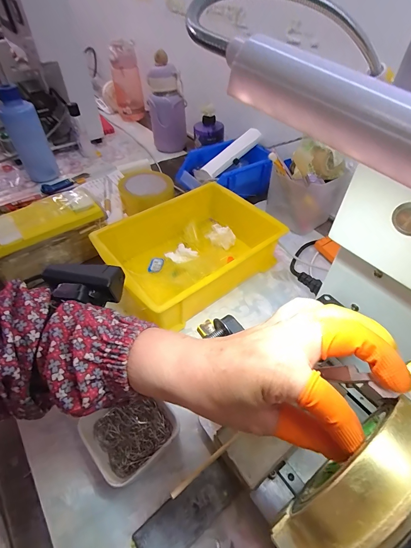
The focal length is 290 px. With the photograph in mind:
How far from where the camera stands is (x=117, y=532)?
25.5cm

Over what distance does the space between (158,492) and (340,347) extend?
0.238 metres

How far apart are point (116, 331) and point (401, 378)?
180 mm

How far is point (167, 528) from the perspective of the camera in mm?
253

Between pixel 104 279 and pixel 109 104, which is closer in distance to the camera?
pixel 104 279

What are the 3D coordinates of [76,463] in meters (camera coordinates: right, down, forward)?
(-0.129, 0.189, 0.288)

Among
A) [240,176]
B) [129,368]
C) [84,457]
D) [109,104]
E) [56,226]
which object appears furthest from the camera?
[109,104]

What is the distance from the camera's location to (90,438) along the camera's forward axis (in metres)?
0.288

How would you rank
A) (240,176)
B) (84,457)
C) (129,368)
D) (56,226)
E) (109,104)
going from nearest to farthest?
(129,368) < (84,457) < (56,226) < (240,176) < (109,104)

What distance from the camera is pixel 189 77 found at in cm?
90.7

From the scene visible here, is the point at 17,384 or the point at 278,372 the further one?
the point at 17,384

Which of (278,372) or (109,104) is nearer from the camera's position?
(278,372)

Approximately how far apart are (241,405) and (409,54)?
0.653 ft

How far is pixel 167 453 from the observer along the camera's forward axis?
0.292m

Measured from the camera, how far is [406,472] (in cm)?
12.6

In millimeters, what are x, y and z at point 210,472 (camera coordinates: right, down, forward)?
(5, 192, 280)

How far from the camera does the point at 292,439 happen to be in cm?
16.5

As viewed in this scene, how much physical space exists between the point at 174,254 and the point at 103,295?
0.624ft

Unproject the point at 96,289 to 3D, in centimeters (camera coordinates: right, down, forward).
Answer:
(-9.9, 1.4, 26.2)

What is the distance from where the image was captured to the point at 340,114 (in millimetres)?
84

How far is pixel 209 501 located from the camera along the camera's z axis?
266 millimetres

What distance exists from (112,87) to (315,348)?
104.5 cm

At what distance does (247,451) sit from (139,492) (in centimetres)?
10.9
